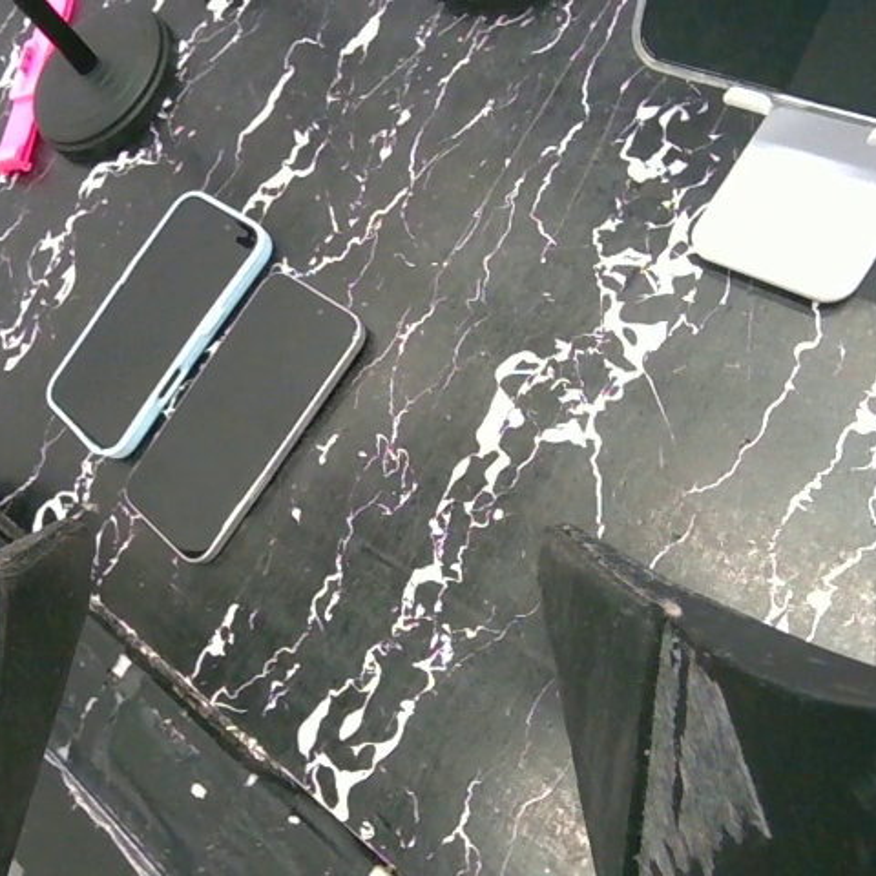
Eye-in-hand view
If this photo were mirrored horizontally, on which side of the gripper would the phone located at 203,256 appear, left or right? Answer: right
Is there more horizontal room between the white stand located at 825,177 and the right edge of the photo than between it and the left edge? Answer: no
If I poke the phone on its right side, will it slide toward the centre of the photo? Answer: no
